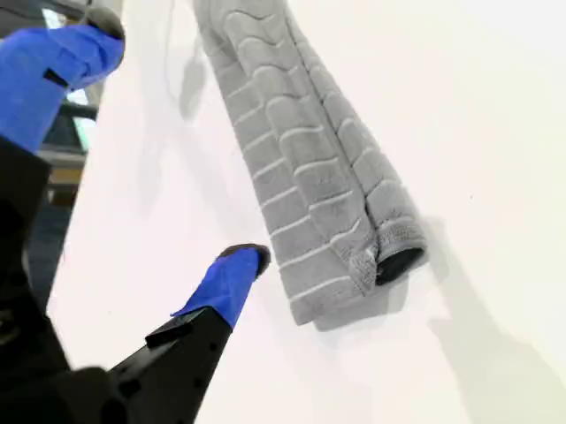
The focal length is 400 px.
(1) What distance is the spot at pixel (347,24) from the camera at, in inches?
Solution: Looks like 9.2 in.
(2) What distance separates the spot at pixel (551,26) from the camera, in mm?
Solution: About 162 mm from the camera.
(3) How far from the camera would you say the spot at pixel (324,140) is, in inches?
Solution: 9.1 in or so.
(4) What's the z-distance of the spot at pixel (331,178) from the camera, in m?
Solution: It's about 0.222 m away.
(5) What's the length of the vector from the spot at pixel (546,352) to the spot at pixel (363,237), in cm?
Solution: I get 9.4 cm.
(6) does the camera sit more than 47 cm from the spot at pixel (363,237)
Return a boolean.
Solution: False
